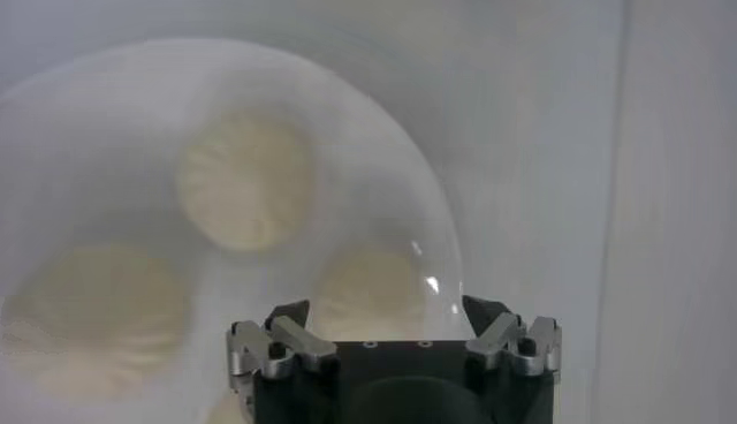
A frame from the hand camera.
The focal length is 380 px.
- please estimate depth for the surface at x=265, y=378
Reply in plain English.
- The surface at x=265, y=378 is at a depth of 14.4 centimetres.
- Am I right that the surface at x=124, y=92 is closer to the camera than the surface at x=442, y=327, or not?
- yes
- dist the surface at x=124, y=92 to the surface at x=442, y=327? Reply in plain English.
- The surface at x=124, y=92 and the surface at x=442, y=327 are 26.0 centimetres apart.
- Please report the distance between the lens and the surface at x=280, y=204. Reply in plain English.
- The surface at x=280, y=204 sits 24.8 centimetres from the camera.
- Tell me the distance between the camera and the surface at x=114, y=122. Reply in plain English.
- The distance between the lens and the surface at x=114, y=122 is 20.4 centimetres.
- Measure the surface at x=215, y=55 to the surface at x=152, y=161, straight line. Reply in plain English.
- The surface at x=152, y=161 lies at a distance from the surface at x=215, y=55 of about 7.1 centimetres.
